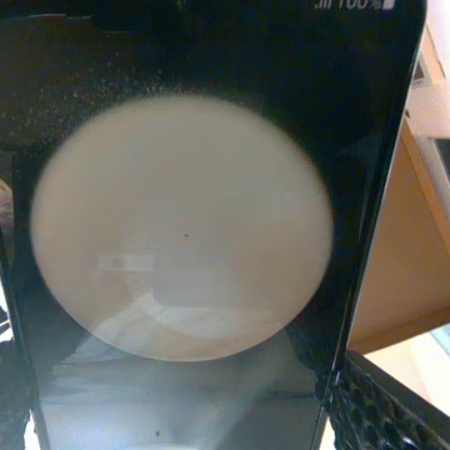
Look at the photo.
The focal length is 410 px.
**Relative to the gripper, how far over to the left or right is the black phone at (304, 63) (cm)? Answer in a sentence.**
The lateral offset of the black phone at (304, 63) from the gripper fingertips is 2 cm right.

